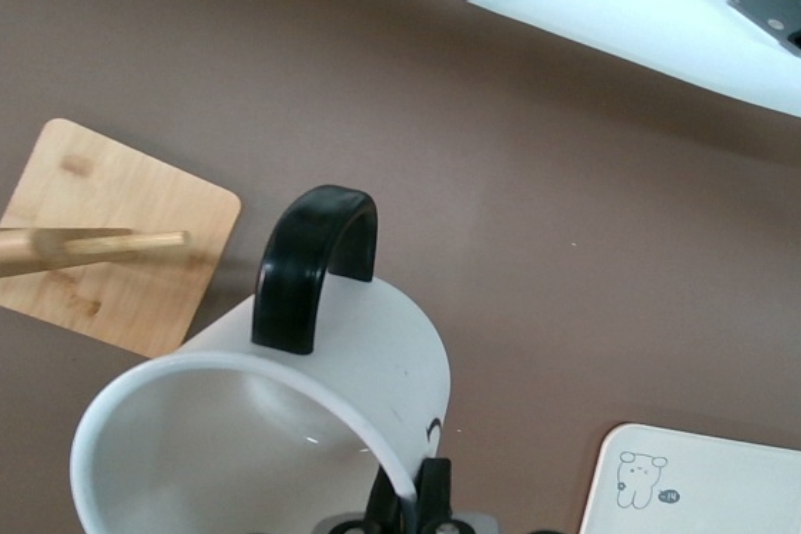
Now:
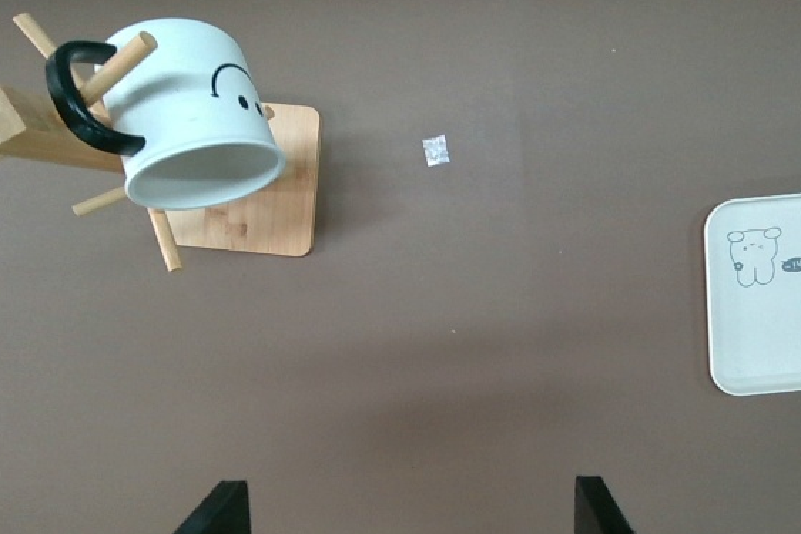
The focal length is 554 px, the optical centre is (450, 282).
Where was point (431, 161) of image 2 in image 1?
hidden
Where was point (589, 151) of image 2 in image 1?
[520, 336]
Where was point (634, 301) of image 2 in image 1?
[517, 499]
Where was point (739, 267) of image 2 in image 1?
[621, 487]
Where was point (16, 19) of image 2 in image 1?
out of view
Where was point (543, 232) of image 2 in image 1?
[449, 407]
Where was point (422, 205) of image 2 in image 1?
hidden
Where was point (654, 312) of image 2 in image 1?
[533, 514]
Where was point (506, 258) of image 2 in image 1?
hidden
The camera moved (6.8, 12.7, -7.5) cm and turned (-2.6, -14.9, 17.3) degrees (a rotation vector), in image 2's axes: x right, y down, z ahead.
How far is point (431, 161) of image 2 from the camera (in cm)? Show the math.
In image 1: hidden, so can't triangulate
Depth by eye ≈ 59.4 cm
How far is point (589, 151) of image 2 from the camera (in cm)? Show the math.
In image 1: (520, 336)
Lens distortion: small
With the camera's turn undone = (520, 336) rotated by (2.6, 14.9, -17.3) degrees = (683, 266)
Parallax in y = 266 - 151 = 115 px
Pixels from centre = 266 - 282 = -16 px
Depth = (focal length × move down - pixels from centre × move ahead) / parallax = (554 × 12.7 - (-16) × (-7.5)) / 115 = (7035.8 - 120) / 115 = 6915.8 / 115 = 60.1 cm
